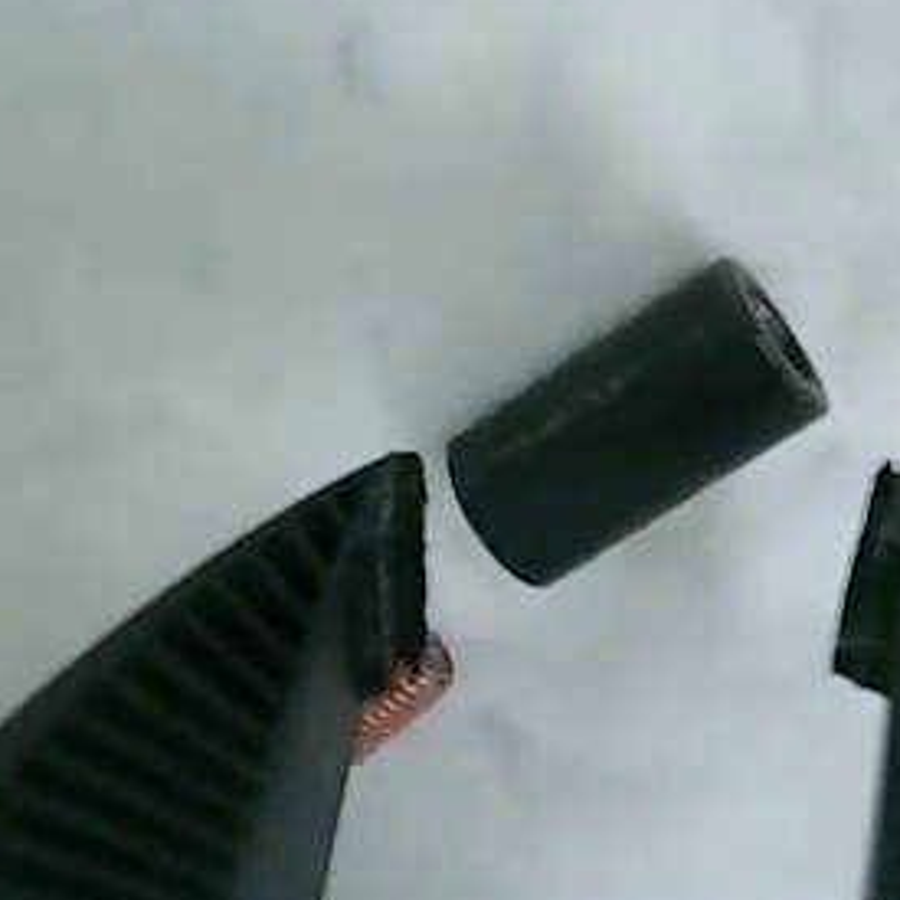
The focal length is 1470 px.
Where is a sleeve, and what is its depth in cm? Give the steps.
Position in the image: (633, 420)
Edges: (582, 348), (679, 507)
Span in the image = sqrt((679 - 582)^2 + (507 - 348)^2) = 186 px
Real span ≈ 1.8 cm
Depth = focal length * real span / span in the image = 1470 * 1.8 / 186 = 14.2 cm
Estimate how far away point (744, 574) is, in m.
0.154
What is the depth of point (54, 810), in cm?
9.3
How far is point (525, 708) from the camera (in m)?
0.162
